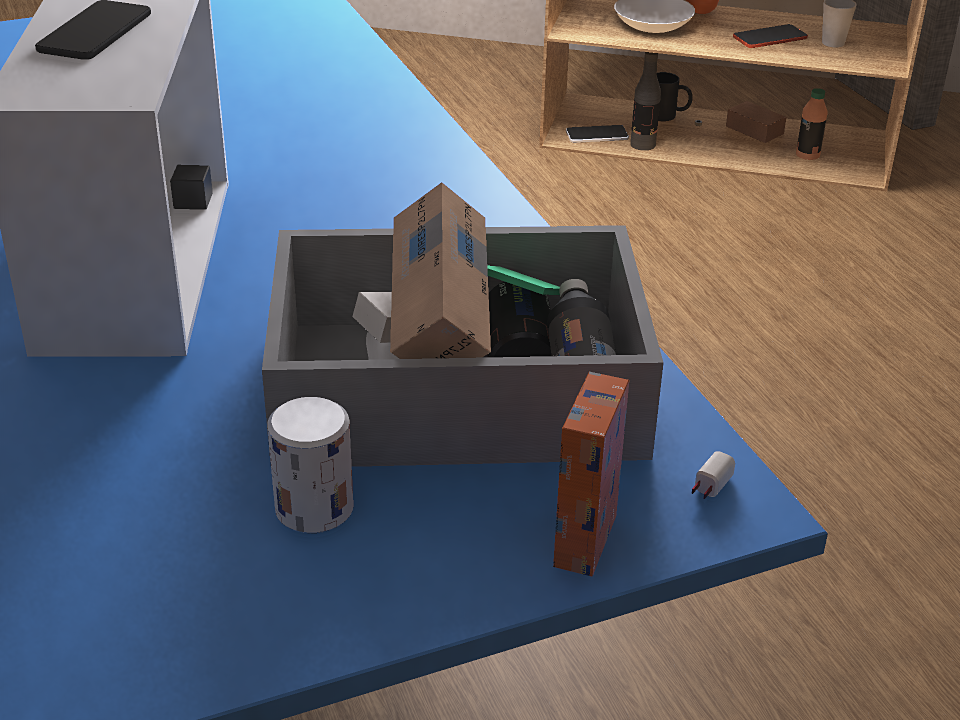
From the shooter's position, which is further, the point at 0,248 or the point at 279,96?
the point at 279,96

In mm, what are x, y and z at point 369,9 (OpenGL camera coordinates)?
(-304, 963, -3831)

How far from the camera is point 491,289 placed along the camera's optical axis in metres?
1.562

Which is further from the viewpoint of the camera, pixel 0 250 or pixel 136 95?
pixel 0 250

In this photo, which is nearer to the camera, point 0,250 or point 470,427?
point 470,427

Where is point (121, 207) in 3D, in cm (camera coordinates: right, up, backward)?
(-36.5, 15.5, -142.0)

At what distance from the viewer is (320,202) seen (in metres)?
1.813

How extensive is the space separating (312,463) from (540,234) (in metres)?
0.419

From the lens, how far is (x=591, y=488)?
3.944ft

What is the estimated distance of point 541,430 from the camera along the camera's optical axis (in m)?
1.368

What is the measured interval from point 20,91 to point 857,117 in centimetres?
249.9

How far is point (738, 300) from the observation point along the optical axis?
2.757 meters

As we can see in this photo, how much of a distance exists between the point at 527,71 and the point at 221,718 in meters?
2.733

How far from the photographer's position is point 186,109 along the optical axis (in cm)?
177.3

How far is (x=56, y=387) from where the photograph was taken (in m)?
1.479

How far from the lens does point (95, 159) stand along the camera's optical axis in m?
1.388

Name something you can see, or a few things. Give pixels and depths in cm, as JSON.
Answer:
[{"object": "charger", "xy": [714, 474], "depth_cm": 133.9}, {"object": "tile", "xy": [522, 280], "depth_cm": 144.0}]

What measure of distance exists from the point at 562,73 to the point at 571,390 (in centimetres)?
219.4
